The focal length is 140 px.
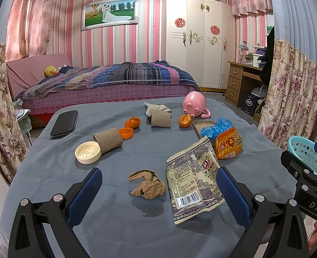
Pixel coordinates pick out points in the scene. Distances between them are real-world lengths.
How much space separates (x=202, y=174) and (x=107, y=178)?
16.4cm

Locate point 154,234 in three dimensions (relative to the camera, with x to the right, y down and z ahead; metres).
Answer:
(-0.004, 0.140, 0.147)

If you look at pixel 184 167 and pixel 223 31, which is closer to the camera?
pixel 184 167

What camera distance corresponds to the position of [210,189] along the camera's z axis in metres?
0.170

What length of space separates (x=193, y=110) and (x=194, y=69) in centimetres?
249.1

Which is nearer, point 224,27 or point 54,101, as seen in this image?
point 54,101

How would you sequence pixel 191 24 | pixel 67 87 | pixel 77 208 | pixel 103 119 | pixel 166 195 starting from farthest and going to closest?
1. pixel 191 24
2. pixel 67 87
3. pixel 103 119
4. pixel 166 195
5. pixel 77 208

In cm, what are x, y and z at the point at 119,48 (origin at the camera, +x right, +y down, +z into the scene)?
(-88.3, -181.9, 270.1)

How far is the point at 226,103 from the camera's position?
2199 mm

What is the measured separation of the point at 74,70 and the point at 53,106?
170.9cm

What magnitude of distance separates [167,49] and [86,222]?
2.727m

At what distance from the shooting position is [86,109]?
48.8 cm

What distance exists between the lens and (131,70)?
4.246ft

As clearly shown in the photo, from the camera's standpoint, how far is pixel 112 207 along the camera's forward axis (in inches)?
7.13

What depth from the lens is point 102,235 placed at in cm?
13.7

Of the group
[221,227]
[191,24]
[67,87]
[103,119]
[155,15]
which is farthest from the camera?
[155,15]

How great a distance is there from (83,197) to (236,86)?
248.2 cm

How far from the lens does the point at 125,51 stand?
2757 millimetres

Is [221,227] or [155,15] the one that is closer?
[221,227]

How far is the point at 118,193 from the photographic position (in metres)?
0.205

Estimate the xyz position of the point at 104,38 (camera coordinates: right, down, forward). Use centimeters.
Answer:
(-121.6, -203.6, 251.6)

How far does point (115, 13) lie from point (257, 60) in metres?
2.991

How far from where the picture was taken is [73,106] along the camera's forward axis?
19.95 inches
